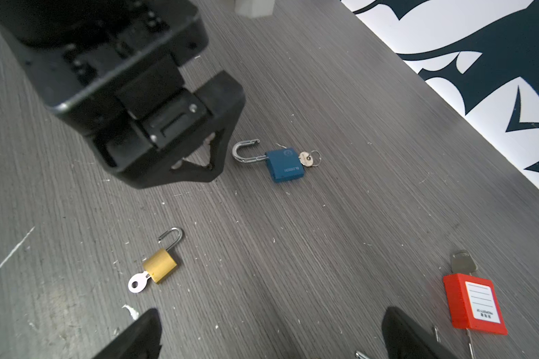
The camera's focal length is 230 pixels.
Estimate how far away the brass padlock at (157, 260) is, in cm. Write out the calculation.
Real size ≈ 2.0 cm
Opposite edges: (150, 256), (171, 270)
Size in the image = √((171 - 150)² + (270 - 256)²) = 25 px
Distance = focal length · real size / size in the image = 230 · 2.0 / 25 = 18.4 cm
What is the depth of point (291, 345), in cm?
18.9
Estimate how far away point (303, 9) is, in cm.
47.3
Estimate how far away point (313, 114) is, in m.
0.33
